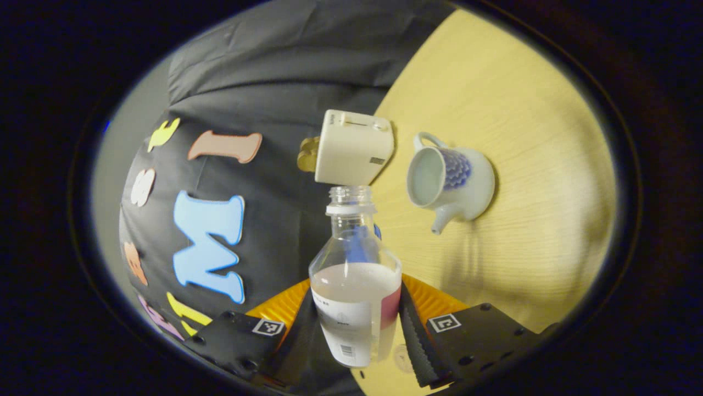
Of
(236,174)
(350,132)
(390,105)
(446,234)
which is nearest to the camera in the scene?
(446,234)

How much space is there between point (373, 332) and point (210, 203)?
59.7 centimetres

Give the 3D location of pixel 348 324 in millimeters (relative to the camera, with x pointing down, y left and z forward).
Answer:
(92, 2, 88)

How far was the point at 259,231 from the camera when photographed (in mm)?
467

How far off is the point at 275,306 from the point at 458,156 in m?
0.197

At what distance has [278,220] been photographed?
49.1 cm

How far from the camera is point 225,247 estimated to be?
0.420 meters

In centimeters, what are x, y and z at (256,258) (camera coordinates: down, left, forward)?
(19.4, 28.4, 44.2)

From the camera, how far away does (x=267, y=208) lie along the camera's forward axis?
1.607ft

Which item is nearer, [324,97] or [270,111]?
[324,97]

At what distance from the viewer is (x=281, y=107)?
523 millimetres

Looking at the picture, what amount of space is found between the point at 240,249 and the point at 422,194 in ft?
1.695

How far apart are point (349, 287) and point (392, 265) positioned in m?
0.032

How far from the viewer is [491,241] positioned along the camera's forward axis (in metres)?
0.137

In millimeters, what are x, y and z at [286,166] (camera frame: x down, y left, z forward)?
(-128, 215, 540)

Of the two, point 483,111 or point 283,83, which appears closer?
point 483,111

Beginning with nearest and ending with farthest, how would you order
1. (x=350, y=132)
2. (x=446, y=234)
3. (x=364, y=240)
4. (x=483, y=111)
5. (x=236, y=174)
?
(x=364, y=240) → (x=483, y=111) → (x=446, y=234) → (x=350, y=132) → (x=236, y=174)

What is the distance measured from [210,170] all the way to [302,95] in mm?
436

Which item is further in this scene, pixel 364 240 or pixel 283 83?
pixel 283 83

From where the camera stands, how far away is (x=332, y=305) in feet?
0.298

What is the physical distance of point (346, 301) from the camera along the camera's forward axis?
0.291ft

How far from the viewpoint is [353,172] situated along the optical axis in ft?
1.471

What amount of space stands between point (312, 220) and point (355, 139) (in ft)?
1.009
